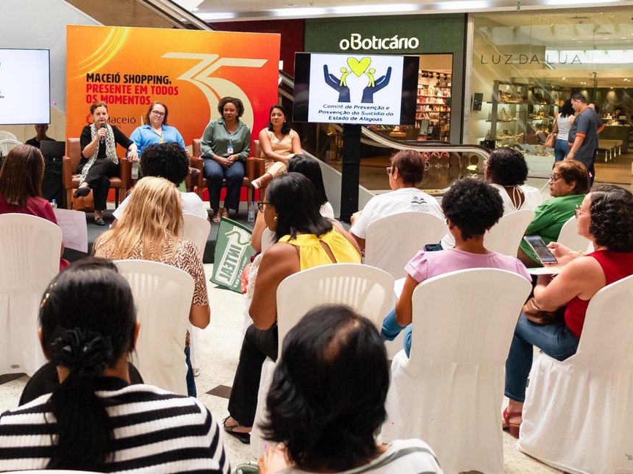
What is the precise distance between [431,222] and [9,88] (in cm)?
455

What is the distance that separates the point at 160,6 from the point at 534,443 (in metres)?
7.84

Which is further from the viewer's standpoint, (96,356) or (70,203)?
(70,203)

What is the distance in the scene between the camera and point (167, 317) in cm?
291

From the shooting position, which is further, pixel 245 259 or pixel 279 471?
pixel 245 259

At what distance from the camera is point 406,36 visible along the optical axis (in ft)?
53.0

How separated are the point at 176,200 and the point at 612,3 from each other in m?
12.6

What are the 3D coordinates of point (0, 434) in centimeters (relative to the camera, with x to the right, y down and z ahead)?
(-59, 37, 141)

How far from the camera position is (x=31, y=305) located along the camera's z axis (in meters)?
3.87

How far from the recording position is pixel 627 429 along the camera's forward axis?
2.94m

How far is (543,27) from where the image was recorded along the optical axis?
15.4 m

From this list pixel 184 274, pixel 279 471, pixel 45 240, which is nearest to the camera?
pixel 279 471

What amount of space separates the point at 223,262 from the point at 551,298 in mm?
1585

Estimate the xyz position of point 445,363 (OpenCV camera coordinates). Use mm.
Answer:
(467, 458, 2767)

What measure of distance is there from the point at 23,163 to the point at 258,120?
5.16 meters

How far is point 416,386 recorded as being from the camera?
2795 millimetres

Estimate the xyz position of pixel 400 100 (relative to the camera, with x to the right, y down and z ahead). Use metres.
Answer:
(0.86, -1.39, 7.80)

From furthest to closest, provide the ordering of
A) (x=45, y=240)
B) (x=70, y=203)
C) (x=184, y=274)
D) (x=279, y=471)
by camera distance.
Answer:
(x=70, y=203)
(x=45, y=240)
(x=184, y=274)
(x=279, y=471)

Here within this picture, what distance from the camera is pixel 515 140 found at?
16215mm

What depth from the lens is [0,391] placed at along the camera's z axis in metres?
3.71

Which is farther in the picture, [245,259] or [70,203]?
[70,203]

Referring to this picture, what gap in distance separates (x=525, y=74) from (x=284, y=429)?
1572 centimetres

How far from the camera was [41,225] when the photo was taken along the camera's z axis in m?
3.69
